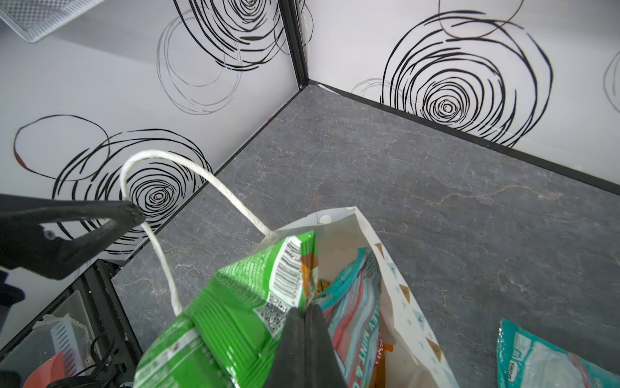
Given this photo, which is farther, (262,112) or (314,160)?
(262,112)

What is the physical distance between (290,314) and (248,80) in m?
0.621

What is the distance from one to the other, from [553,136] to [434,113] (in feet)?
0.679

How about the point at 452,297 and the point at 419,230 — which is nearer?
the point at 452,297

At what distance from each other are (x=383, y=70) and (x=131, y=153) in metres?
0.610

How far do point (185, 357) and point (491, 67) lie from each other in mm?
572

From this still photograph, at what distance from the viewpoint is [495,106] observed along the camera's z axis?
0.431m

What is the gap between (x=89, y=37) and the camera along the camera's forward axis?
0.351 metres

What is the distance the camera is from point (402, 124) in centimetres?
51.8

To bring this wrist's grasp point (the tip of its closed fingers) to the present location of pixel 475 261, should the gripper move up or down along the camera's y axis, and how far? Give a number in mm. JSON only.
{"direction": "down", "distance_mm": 54}

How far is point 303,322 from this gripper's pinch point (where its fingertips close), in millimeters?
12

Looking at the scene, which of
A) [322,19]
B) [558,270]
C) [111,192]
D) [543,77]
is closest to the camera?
[558,270]

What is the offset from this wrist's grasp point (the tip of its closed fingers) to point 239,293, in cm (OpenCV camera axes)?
(-3.2, -0.2, 1.7)

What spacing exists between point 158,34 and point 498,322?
72.5cm

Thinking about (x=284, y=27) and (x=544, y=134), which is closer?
(x=544, y=134)

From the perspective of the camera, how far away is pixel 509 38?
358 millimetres

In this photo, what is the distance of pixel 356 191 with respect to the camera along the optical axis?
0.457 meters

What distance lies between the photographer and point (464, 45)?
1.323ft

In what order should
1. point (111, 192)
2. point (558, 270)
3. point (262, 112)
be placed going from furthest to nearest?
point (262, 112), point (111, 192), point (558, 270)

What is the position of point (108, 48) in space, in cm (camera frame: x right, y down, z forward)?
(-33.6, -23.3, 37.3)

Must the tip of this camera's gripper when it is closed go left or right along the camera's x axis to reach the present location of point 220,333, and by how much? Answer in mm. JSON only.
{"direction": "left", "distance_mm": 35}

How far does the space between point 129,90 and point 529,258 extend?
0.748 metres

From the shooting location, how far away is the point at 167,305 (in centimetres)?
42.1

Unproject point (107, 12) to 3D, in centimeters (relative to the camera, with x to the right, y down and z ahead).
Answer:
(-32.1, -27.5, 35.4)

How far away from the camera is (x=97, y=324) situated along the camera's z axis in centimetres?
42.8

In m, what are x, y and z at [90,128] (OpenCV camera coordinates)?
(-0.395, -0.112, 0.401)

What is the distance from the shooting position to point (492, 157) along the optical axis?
43.0 centimetres
